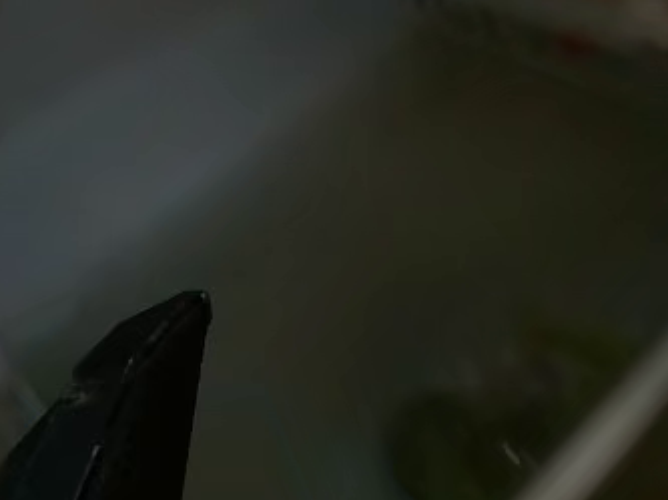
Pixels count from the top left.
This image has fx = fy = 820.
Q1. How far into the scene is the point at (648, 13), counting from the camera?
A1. 14.4 in.

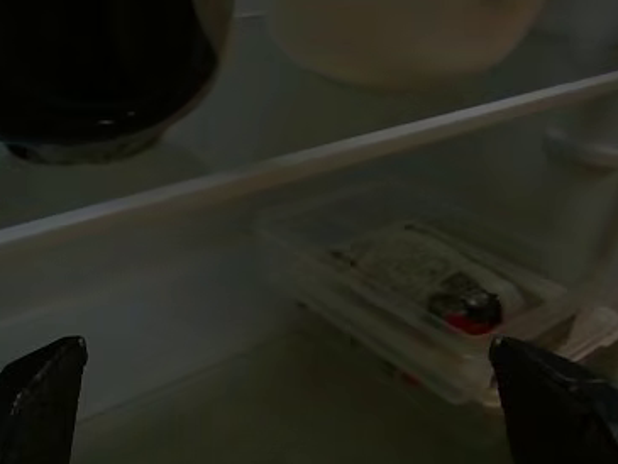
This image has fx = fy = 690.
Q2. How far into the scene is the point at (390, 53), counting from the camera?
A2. 12.9 in.

